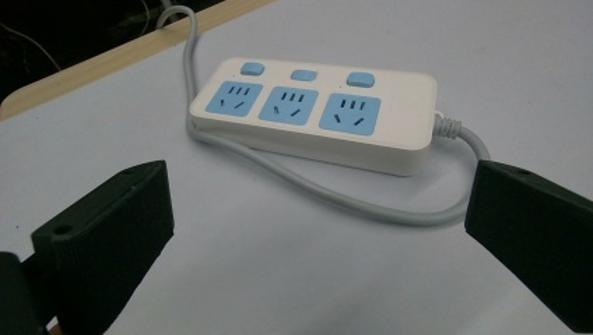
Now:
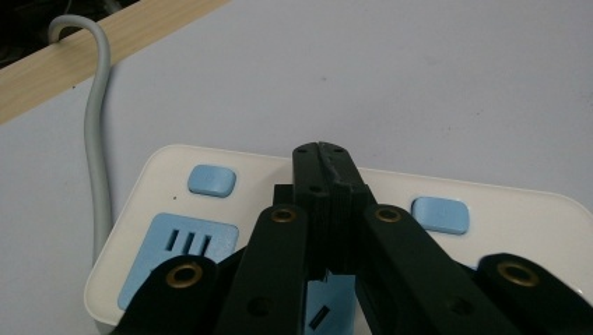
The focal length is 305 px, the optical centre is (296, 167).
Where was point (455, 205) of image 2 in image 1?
[368, 75]
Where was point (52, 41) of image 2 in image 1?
[158, 27]
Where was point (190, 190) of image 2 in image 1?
[241, 73]
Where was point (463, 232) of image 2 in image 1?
[370, 86]
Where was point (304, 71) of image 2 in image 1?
[311, 38]
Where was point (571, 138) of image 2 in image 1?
[462, 69]
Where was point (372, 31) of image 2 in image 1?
[358, 17]
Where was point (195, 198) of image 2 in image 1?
[243, 75]
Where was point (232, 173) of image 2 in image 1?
[263, 66]
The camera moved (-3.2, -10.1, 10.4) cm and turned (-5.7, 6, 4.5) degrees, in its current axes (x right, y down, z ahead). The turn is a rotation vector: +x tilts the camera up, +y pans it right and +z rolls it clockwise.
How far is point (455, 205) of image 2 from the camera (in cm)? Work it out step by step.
Match in image 1: (368, 75)
Lens distortion: small
With the camera's turn undone = (368, 75) rotated by (5.7, -6, -4.5) degrees = (328, 38)
Parallax in y = 38 - 205 = -167 px
Pixels from centre = 38 - 167 = -129 px
Depth = (focal length * move down - pixels from centre * move ahead) / parallax = (305 * (-10.1) - (-129) * 10.4) / (-167) = (-3080.5 - (-1341.6)) / (-167) = -1738.9 / (-167) = 10.4 cm
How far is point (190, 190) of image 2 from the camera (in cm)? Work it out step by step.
Match in image 1: (241, 73)
Lens distortion: small
With the camera's turn undone = (241, 73) rotated by (5.7, -6, -4.5) degrees = (196, 42)
Parallax in y = 42 - 190 = -148 px
Pixels from centre = 42 - 167 = -125 px
Depth = (focal length * move down - pixels from centre * move ahead) / parallax = (305 * (-10.1) - (-125) * 10.4) / (-148) = (-3080.5 - (-1300)) / (-148) = -1780.5 / (-148) = 12.0 cm
